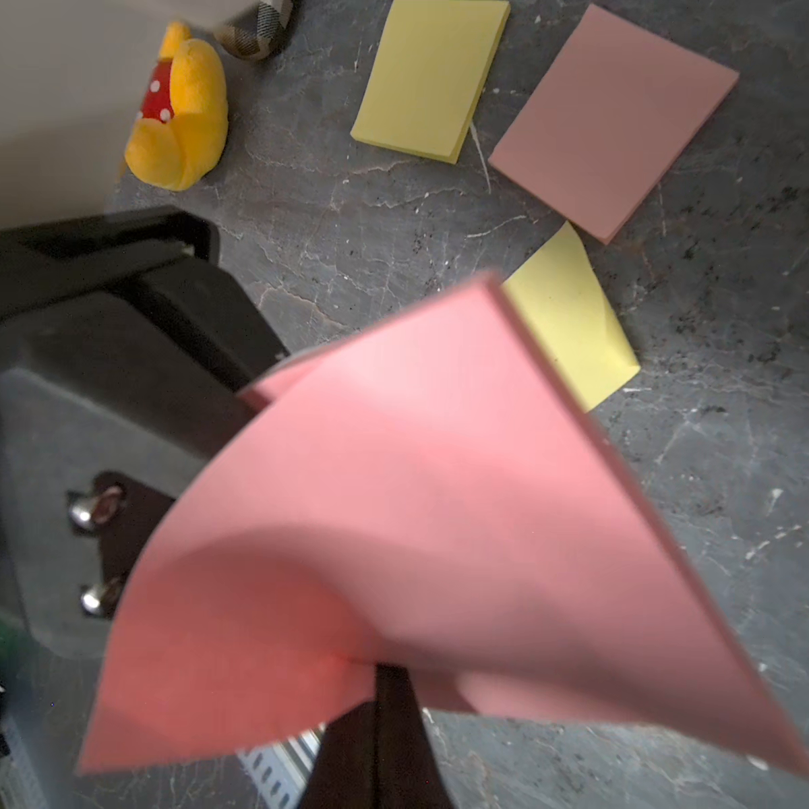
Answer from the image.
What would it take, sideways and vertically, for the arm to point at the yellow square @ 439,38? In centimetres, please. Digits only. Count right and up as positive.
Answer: 3.0, 14.8
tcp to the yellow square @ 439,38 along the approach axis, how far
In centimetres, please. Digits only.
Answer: 26.0
